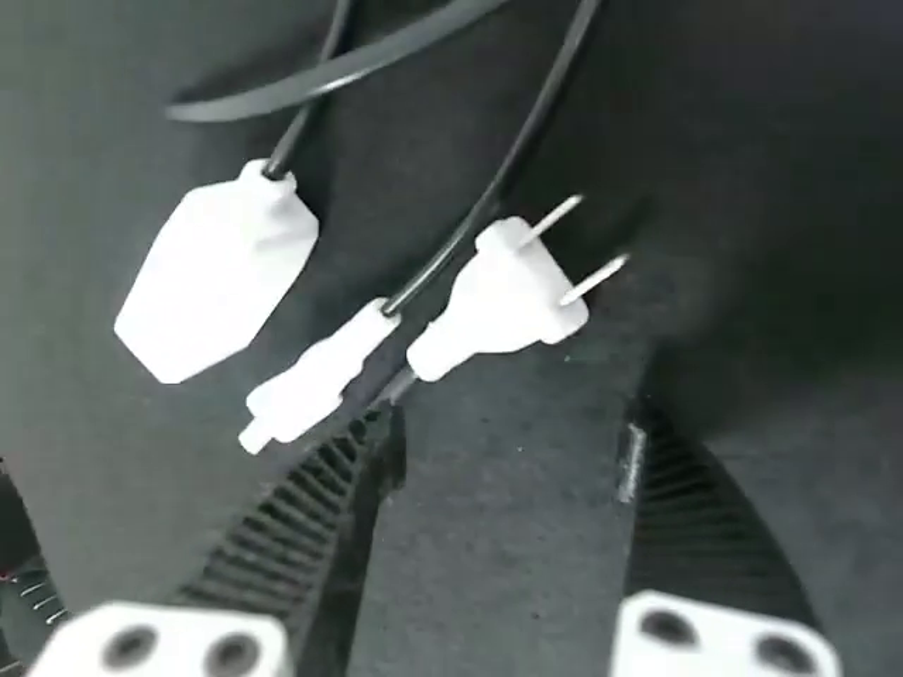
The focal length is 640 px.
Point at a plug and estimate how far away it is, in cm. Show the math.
Location: (302, 395)
Edge pixels: (301, 355), (339, 405)
Span in pixels = √((339 - 301)² + (405 - 355)²) = 63 px
Real span ≈ 1.4 cm
Depth = focal length × real span / span in pixels = 640 × 1.4 / 63 = 14.2 cm
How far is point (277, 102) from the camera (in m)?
0.120
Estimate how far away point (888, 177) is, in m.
0.087
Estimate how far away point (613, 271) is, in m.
0.108
